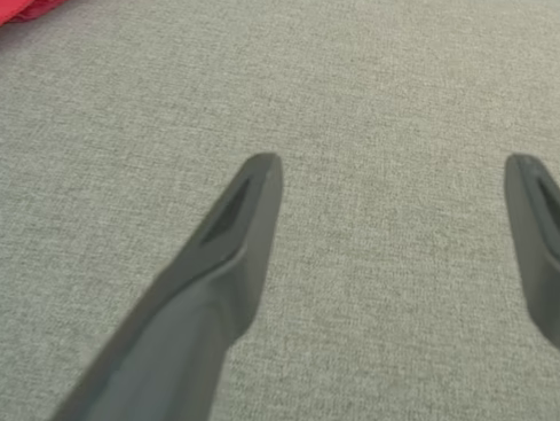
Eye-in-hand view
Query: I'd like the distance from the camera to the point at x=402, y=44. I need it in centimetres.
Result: around 31.7 cm
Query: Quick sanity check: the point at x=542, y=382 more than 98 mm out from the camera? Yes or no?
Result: yes
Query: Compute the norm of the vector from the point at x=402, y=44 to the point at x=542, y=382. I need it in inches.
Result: around 8.1 in
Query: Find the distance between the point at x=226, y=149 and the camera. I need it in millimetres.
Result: around 247 mm
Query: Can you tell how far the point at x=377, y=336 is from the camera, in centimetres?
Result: around 19.6 cm
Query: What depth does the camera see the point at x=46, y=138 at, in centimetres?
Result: around 24.8 cm
